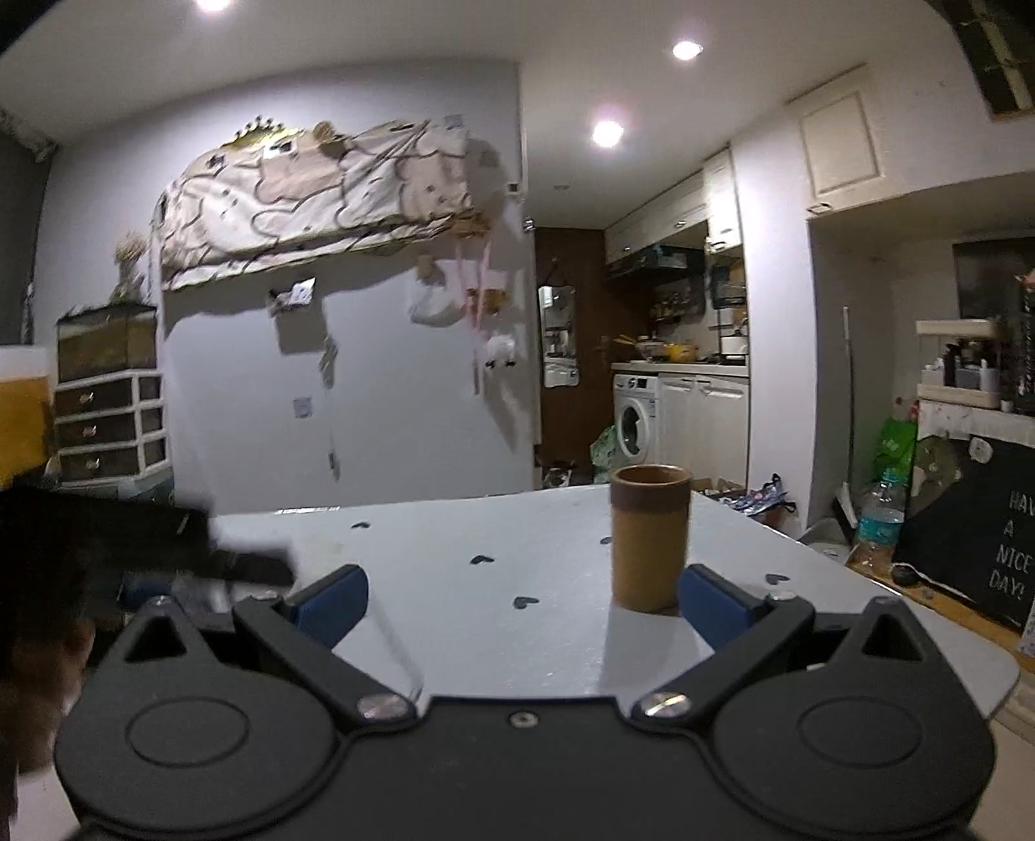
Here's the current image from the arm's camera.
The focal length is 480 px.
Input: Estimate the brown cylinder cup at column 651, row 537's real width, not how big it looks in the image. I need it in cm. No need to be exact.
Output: 7 centimeters.
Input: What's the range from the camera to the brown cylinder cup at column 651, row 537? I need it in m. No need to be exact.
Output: 0.39 meters.
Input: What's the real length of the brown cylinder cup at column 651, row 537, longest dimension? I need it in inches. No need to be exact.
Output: 5 inches.
